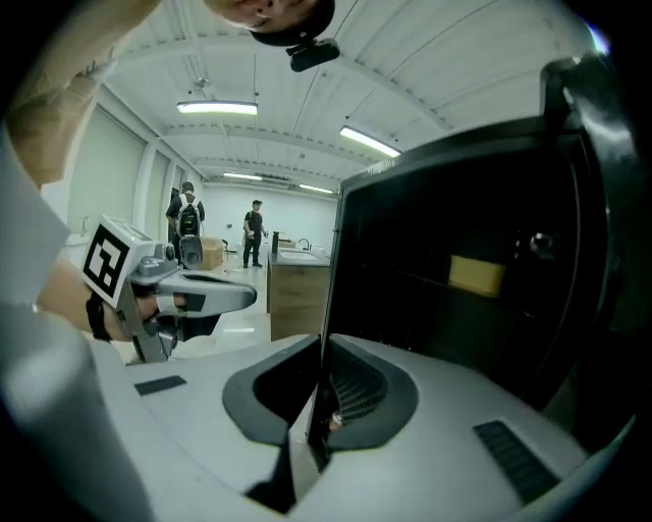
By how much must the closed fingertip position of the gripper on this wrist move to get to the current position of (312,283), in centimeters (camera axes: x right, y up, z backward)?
(-6.8, -12.1, -90.2)

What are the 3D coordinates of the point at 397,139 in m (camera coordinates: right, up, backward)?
(1.415, 2.262, -2.314)

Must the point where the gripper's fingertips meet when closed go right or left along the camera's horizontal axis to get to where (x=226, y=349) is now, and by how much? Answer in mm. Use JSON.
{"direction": "left", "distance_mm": 739}

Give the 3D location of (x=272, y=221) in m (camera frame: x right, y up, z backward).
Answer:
(-1.688, 1.197, -4.858)

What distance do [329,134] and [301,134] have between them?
2.022 feet

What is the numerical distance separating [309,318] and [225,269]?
243.9cm

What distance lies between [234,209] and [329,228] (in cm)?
332.4

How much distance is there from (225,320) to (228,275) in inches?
54.19

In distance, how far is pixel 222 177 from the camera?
4.228 meters

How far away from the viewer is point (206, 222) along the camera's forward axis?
440.5cm

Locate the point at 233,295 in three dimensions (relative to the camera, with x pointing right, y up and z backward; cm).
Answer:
(-9.7, -4.1, -15.0)

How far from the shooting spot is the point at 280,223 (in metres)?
4.939

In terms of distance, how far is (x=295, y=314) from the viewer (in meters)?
1.023

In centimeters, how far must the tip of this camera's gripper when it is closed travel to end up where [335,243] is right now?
22.8

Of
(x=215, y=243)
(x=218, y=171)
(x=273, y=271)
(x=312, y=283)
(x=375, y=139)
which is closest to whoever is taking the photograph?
(x=273, y=271)

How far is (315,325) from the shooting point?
110.6cm

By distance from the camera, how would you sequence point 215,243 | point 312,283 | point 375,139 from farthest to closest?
point 215,243 → point 375,139 → point 312,283

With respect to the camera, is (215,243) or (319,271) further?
(215,243)

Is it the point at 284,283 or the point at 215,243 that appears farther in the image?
the point at 215,243

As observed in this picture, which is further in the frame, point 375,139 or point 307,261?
point 375,139

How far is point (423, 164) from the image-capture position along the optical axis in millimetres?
153

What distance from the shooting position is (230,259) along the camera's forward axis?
349.2cm

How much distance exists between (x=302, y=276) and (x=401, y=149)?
112.87 inches

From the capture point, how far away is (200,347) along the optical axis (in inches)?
34.87

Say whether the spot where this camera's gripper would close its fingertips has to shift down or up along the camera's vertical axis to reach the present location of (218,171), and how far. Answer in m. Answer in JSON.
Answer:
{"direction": "up", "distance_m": 2.912}

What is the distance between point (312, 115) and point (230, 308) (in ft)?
10.610

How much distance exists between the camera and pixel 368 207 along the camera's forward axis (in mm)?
301
